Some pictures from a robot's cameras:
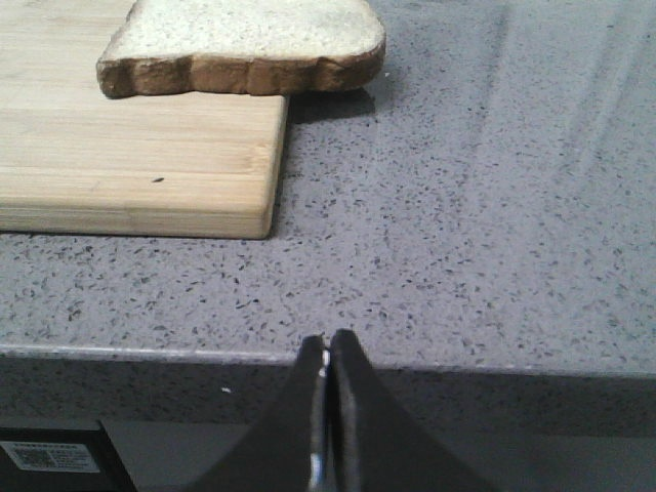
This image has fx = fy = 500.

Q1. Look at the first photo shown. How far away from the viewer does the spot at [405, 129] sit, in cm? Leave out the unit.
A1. 25.6

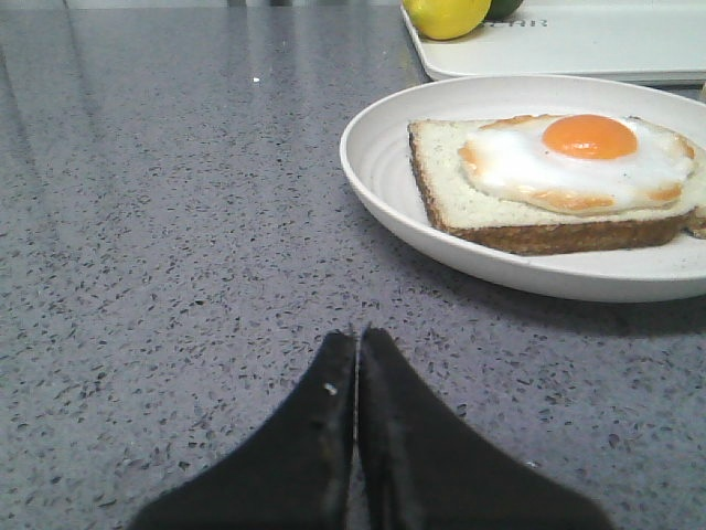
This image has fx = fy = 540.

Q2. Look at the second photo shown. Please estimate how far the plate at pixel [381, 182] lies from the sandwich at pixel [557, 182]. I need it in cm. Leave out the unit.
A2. 8.4

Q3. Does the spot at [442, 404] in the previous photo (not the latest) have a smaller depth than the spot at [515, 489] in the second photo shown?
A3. No.

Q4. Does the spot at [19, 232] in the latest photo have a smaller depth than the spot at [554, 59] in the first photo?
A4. Yes.

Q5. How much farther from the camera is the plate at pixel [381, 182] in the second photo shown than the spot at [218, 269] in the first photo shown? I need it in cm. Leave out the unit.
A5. 9.1

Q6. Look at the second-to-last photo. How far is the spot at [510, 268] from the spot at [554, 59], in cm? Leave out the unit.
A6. 20.8

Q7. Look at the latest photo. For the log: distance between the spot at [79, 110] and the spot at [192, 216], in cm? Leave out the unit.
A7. 18.6

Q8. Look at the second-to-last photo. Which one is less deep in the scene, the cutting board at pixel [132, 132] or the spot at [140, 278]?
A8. spot at [140, 278]

